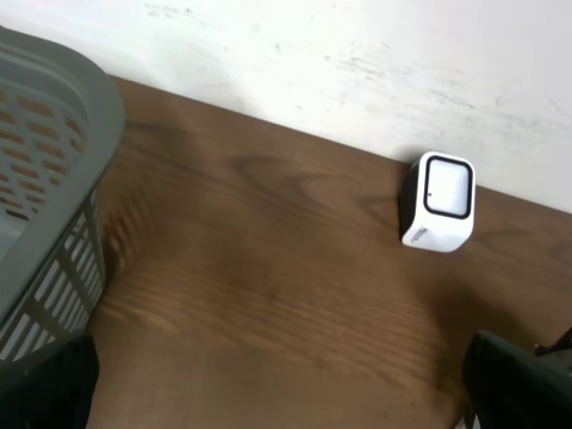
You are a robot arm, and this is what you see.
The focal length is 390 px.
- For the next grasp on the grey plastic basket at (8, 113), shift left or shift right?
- Looks like left.
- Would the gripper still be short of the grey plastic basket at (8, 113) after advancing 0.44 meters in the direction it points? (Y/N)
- N
